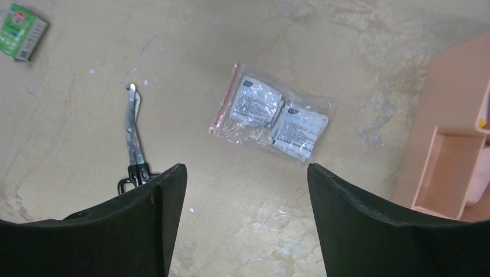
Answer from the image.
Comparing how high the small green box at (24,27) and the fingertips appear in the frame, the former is higher.
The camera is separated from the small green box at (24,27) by 0.290 m.
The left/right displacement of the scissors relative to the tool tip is 0.136 m left.
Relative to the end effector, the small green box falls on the left.
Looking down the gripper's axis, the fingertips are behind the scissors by 0.086 m.
